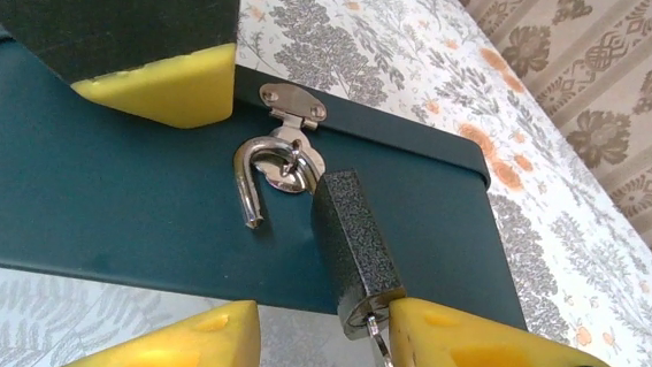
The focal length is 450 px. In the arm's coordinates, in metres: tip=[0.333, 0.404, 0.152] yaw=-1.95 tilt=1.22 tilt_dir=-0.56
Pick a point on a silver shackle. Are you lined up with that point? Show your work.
Silver shackle: pixel (245, 182)
Spot straight below the gripper: (324, 320)
Offset right in the picture: about -0.019 m
Offset up in the picture: about 0.036 m
Picture right, in the arm's axes = (cos(yaw), sin(yaw)) = (cos(-1.95), sin(-1.95)) = (-0.370, -0.929)
Picture up, in the arm's axes = (-sin(yaw), cos(yaw)) = (0.929, -0.370)
Move = offset right * picture right + offset up * picture up = -0.019 * (-0.370, -0.929) + 0.036 * (0.929, -0.370) = (0.040, 0.004) m
New position = tip + move = (0.333, 0.404) + (0.040, 0.004) = (0.373, 0.408) m
Length of the move = sqrt(0.040^2 + 0.004^2) = 0.040 m
Lined up (within 0.02 m)? 0.040 >= 0.02, so no
